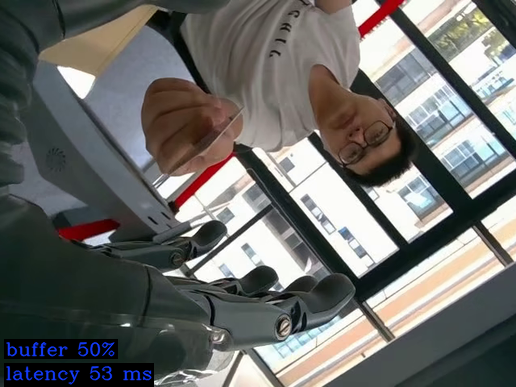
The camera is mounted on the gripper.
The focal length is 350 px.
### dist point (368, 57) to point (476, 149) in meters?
1.38 m.

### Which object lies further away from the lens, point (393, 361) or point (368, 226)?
Point (368, 226).

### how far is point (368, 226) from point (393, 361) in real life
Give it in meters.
1.29 m.

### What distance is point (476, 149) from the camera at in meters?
3.25 m.

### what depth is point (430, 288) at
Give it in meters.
3.72 m.

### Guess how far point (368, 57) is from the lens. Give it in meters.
3.51 m.

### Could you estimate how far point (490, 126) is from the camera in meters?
3.20 m.

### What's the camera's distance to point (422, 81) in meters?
3.38 m.

